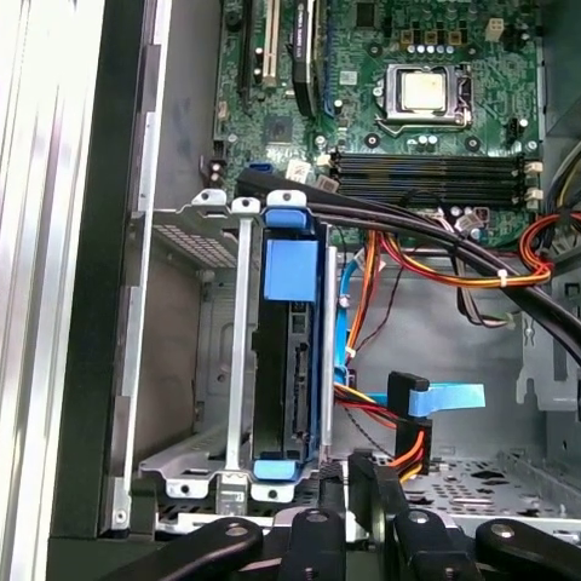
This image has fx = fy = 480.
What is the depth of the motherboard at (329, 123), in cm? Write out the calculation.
Real span ≈ 24.6 cm
Opposite edges: (216, 123), (539, 123)
Apparent span = 539 − 216 = 323 px
Depth = focal length × real span ÷ apparent span = 480 × 24.6 ÷ 323 = 36.6 cm
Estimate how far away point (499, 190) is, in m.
0.347
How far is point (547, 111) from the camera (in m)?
0.365
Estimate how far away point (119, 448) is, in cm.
18.8
